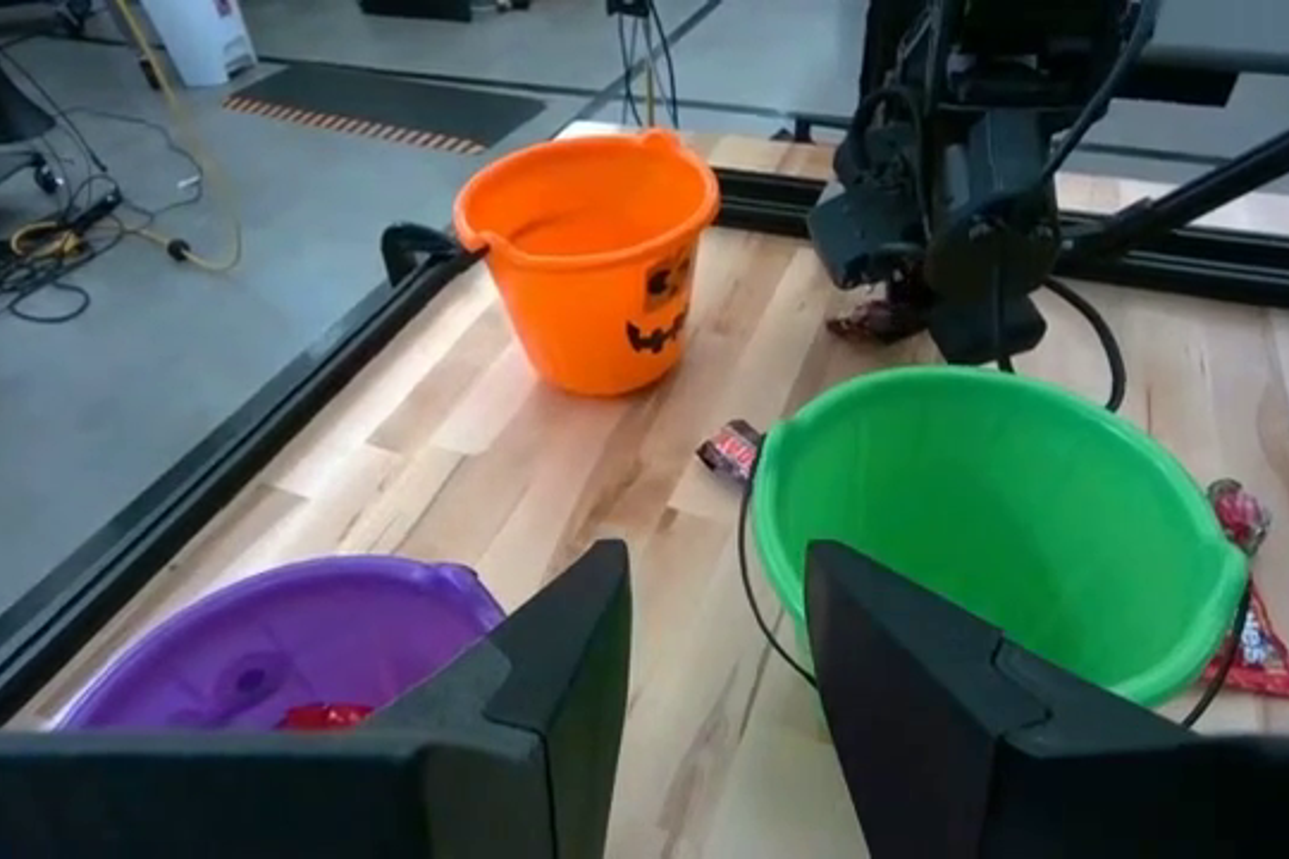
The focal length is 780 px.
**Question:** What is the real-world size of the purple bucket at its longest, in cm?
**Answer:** approx. 14.1 cm

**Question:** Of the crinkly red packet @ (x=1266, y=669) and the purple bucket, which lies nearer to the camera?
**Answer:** the purple bucket

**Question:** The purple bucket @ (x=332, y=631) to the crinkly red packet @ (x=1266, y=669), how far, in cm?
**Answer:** approx. 42.6 cm

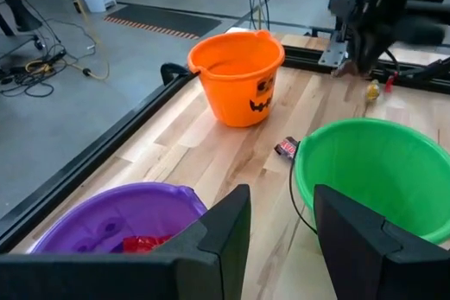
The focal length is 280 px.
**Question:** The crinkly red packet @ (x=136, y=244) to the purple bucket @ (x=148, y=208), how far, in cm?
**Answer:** approx. 5.7 cm

